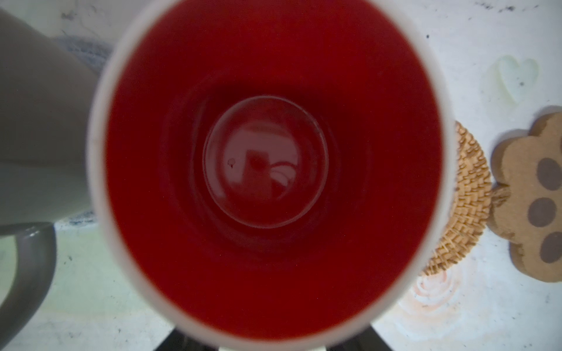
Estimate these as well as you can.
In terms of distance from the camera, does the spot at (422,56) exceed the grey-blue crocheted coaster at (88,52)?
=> No
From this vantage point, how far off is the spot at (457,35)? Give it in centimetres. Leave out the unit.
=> 14.4
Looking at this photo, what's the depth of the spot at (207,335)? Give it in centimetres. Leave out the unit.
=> 4.5
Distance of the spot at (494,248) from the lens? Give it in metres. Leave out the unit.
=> 0.147
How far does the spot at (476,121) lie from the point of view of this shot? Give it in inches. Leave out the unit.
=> 5.7
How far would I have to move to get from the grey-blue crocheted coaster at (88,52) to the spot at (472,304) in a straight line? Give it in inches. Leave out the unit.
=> 12.2
